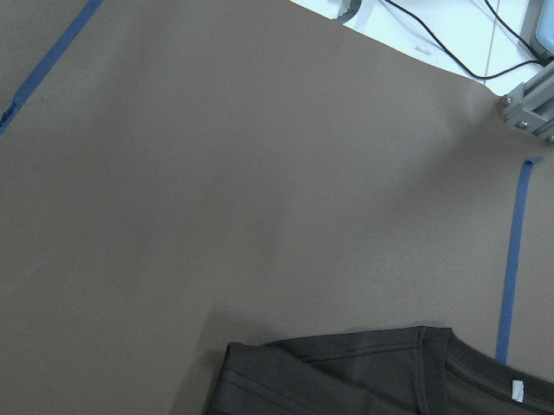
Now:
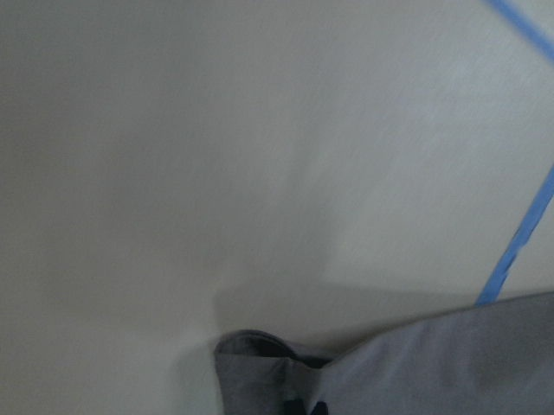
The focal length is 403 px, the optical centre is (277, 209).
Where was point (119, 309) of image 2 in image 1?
out of view
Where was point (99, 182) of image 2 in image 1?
out of view
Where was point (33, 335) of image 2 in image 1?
out of view
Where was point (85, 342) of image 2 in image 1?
out of view
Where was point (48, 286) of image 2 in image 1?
out of view
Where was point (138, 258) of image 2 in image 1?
out of view
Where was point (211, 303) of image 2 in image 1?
out of view
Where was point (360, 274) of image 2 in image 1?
out of view
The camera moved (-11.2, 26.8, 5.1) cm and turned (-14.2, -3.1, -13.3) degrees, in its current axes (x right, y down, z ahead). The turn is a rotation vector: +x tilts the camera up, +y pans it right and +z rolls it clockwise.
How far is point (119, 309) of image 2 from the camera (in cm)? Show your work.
In image 1: out of view, so can't triangulate
Depth by eye ~ 18.0 cm
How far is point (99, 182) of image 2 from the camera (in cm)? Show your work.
In image 1: out of view, so can't triangulate
Depth by eye ~ 18.1 cm
